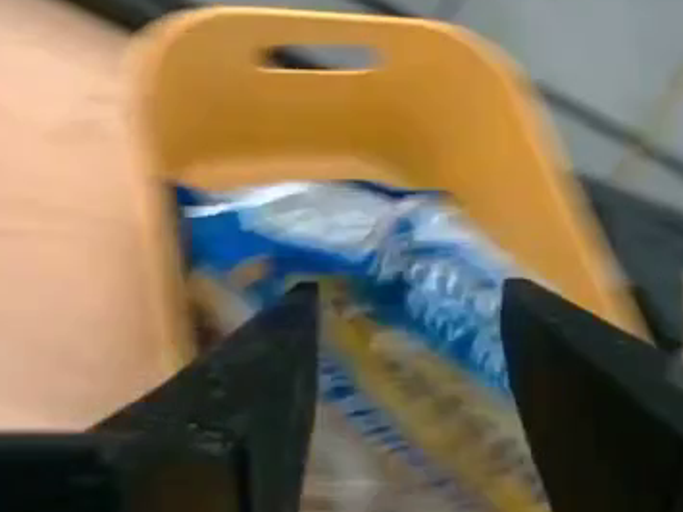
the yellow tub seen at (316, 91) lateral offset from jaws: left: 2.3 cm
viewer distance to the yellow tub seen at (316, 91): 23.7 cm
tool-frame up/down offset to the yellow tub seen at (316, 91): up: 1.0 cm
